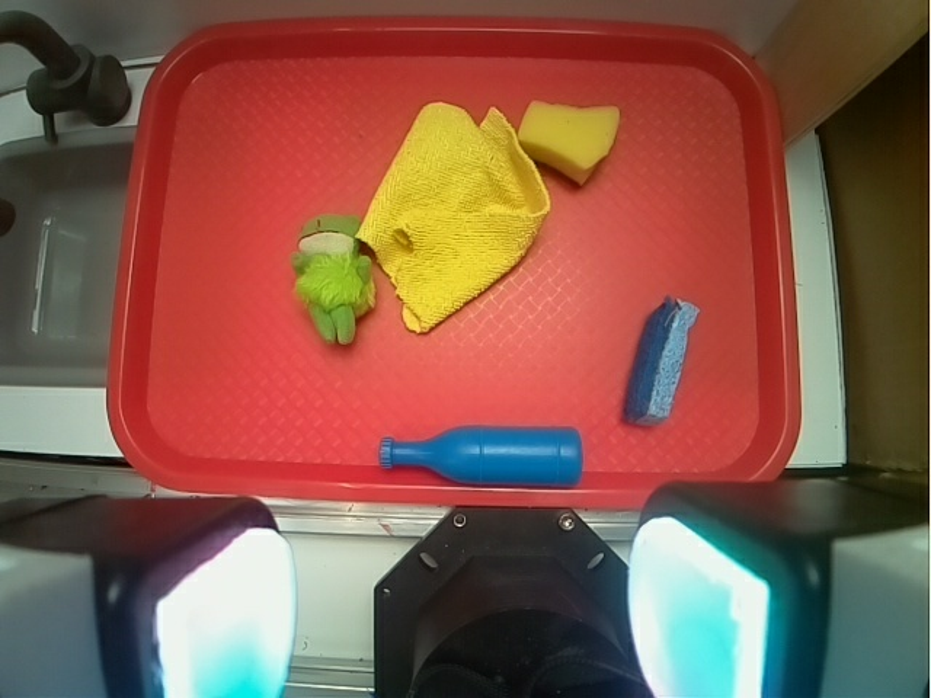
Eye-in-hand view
**Which way should I push the blue bottle @ <489, 457> to get it closer to the blue sponge: left or right, from the camera's view? Format: JSON**
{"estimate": "right"}

**Suppose a robot labels objects in order along a horizontal pass, and the blue sponge gets an earlier label than the blue bottle @ <489, 457>. Did it start at the right or left? Format: JSON**
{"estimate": "right"}

